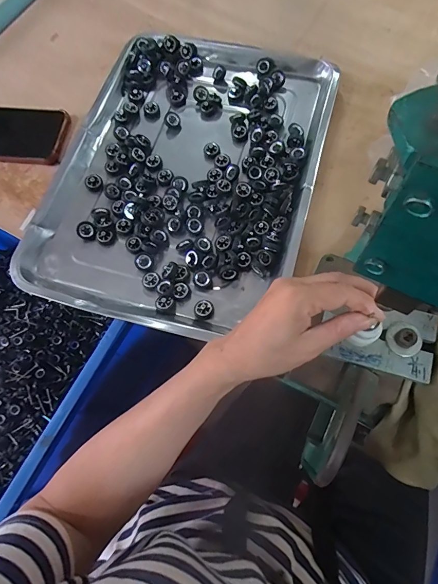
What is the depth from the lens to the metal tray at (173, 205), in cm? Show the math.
Edges: (217, 41), (142, 325)
Actual size across the view ≈ 33.8 cm
Size in the image = √((217 − 142)² + (325 − 41)²) = 294 px
Focal length ≈ 370 px
Distance from the camera = focal length × actual size / size in the image = 370 × 33.8 / 294 = 42.5 cm
